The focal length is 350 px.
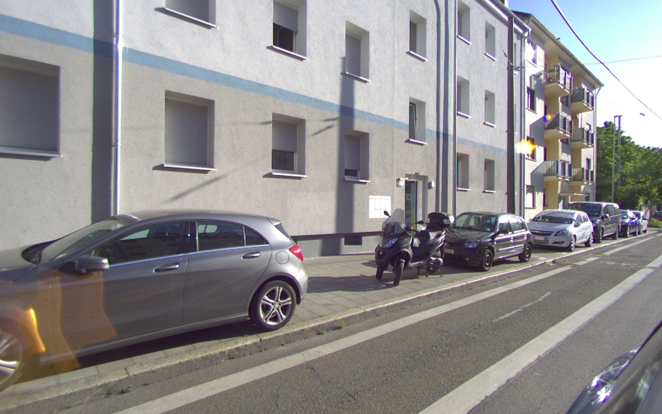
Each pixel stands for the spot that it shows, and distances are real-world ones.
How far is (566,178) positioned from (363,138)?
61.7 feet

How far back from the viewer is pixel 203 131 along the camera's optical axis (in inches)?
310

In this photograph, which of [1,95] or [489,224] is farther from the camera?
[489,224]

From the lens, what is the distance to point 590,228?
45.9ft

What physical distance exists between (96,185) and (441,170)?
11.4 meters

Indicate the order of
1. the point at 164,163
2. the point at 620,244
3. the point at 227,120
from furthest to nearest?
1. the point at 620,244
2. the point at 227,120
3. the point at 164,163

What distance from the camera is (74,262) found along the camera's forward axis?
3100mm

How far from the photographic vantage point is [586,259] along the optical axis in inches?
437

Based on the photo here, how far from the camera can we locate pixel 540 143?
69.7 ft

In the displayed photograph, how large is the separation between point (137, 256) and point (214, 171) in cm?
443

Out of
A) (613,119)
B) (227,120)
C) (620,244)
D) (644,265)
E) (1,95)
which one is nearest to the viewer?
(1,95)

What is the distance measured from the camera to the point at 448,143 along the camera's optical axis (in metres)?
14.0

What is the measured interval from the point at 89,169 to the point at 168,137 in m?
1.67

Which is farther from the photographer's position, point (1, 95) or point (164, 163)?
point (164, 163)

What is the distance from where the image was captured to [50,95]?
19.9 ft

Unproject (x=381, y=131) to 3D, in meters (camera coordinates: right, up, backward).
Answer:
(1.63, 2.37, -11.36)

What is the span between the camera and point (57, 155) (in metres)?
5.79

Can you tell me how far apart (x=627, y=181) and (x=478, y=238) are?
1743 inches

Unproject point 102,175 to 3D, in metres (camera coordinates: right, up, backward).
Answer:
(-4.15, 0.56, -6.26)

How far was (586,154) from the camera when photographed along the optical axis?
27.6m

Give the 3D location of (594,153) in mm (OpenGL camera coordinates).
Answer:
(21859, 4268, -29340)

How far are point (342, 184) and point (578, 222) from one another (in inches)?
379

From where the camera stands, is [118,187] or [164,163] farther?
[164,163]
